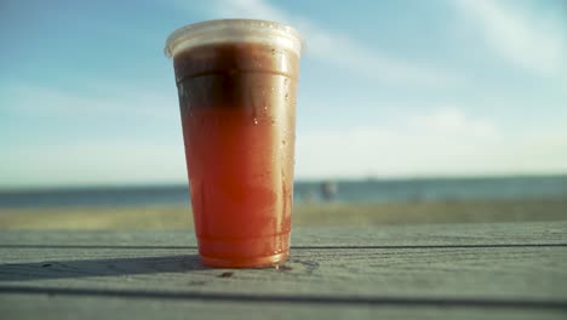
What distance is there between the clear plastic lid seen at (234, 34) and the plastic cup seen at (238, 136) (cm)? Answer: approx. 7.2 cm
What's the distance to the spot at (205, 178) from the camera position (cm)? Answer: approx. 28.1 cm
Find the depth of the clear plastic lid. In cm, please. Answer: approx. 28.3 cm
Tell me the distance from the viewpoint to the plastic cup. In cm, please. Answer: approx. 27.7 cm
